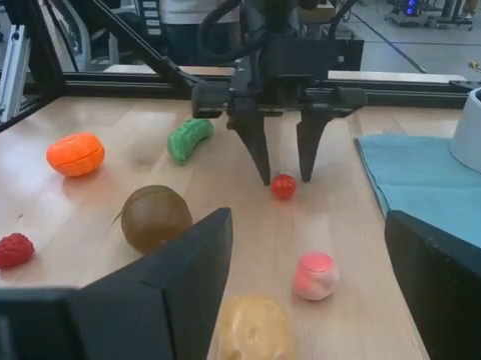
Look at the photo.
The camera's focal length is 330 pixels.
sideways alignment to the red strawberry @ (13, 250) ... Left by 8.3 in
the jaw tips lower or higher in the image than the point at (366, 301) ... Higher
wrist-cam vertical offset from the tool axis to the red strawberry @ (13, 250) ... Down by 3.2 in
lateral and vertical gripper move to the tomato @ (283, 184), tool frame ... Left by 0.2 in and down by 2.4 in
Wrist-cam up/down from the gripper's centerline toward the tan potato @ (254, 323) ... Down
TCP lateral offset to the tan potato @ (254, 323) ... Left by 0.9 in
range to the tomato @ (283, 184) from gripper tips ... 8.1 in
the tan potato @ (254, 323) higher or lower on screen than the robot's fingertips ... Lower
